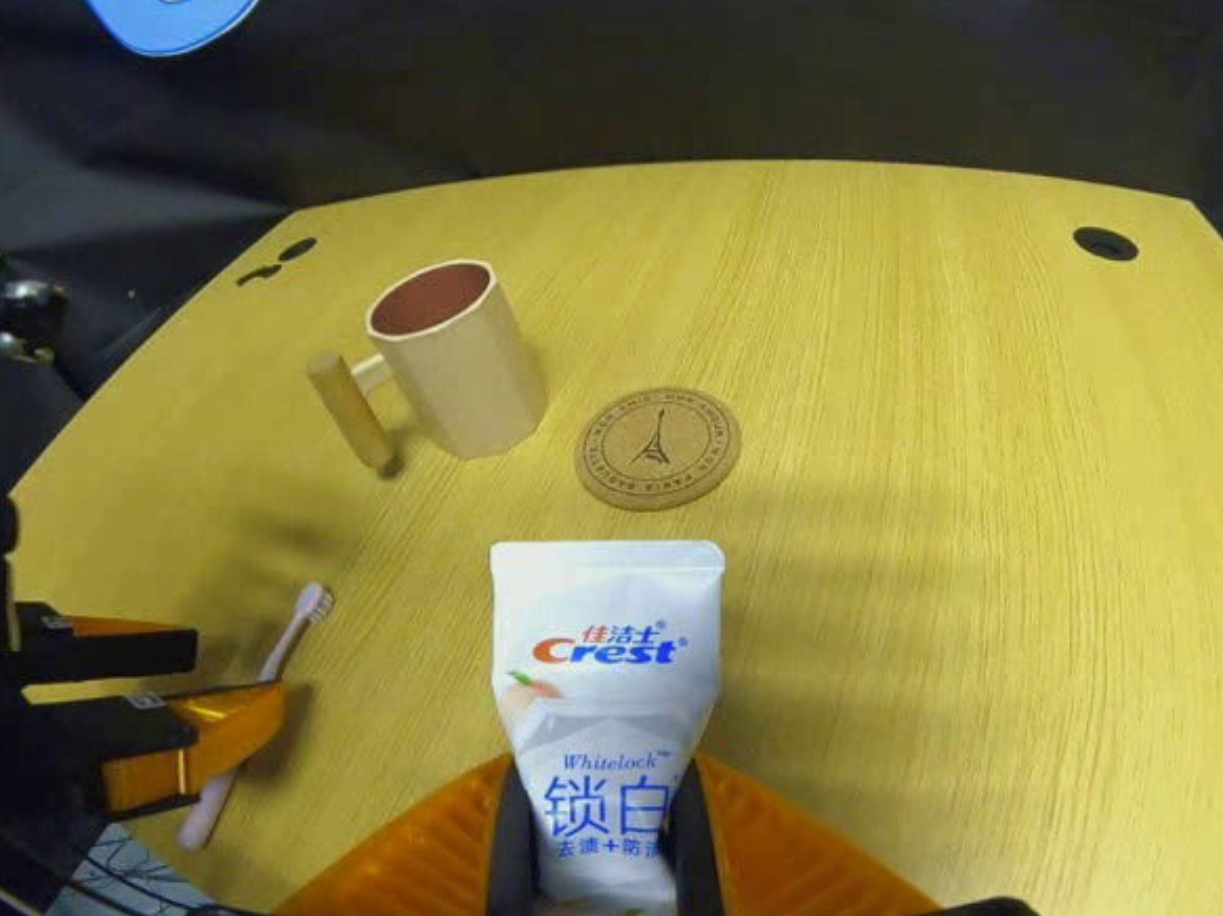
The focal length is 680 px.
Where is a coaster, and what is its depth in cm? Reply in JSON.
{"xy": [662, 442], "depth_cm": 36.0}
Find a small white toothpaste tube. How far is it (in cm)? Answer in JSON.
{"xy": [606, 631], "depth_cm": 14.0}
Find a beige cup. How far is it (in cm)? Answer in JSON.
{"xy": [457, 358], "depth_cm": 34.7}
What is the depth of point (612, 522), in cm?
33.2
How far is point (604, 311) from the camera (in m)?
0.469
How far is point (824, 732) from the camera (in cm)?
22.7
